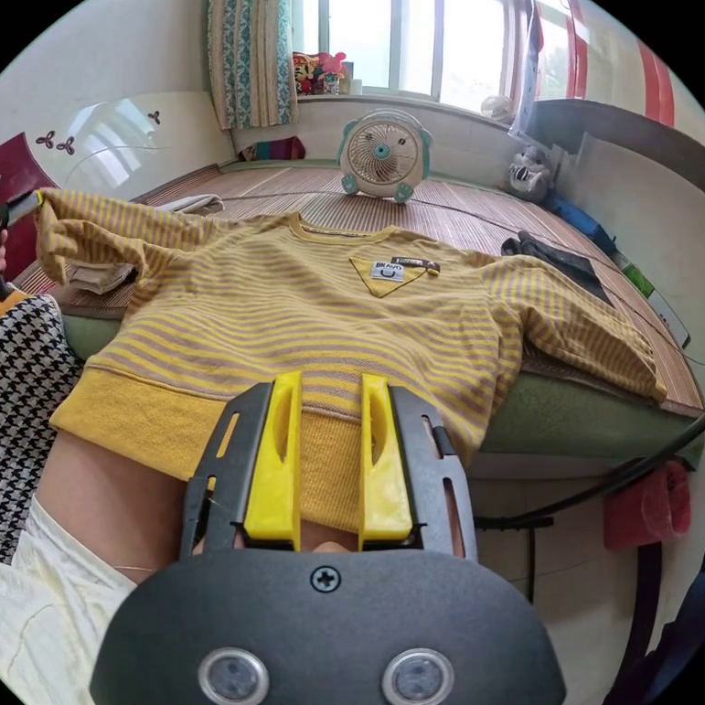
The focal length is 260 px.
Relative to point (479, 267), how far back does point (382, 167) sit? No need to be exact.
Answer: 27 centimetres
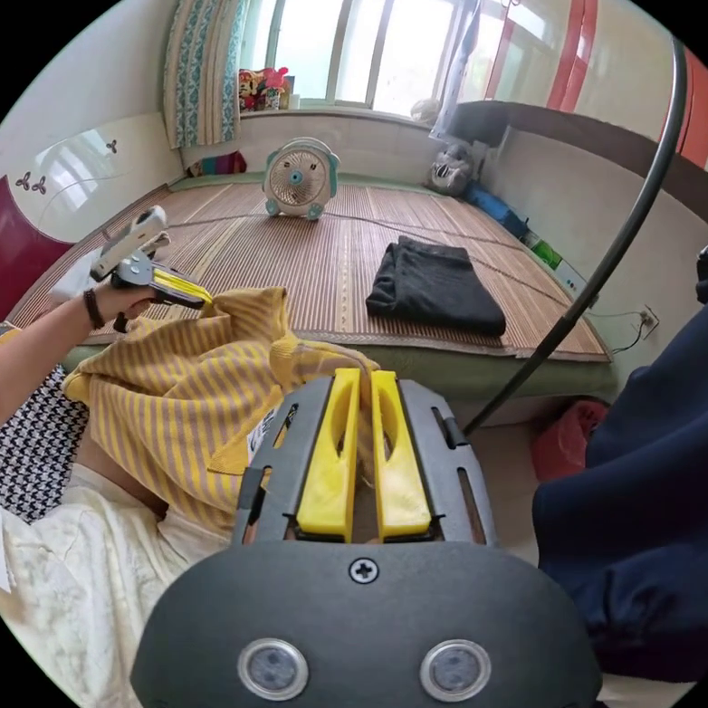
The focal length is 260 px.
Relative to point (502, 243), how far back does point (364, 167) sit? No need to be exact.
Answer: 63 centimetres
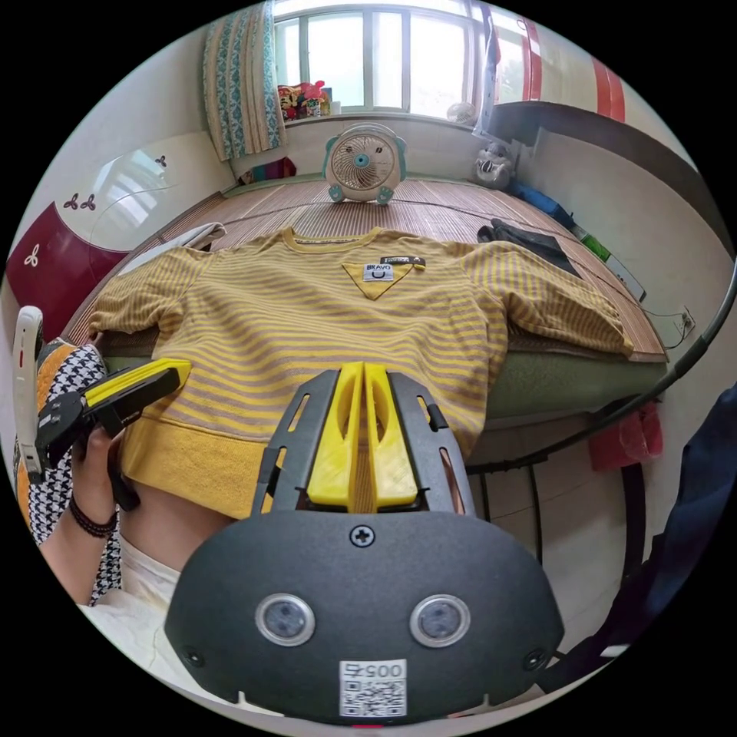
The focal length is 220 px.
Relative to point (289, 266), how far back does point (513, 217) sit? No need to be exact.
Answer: 28 centimetres
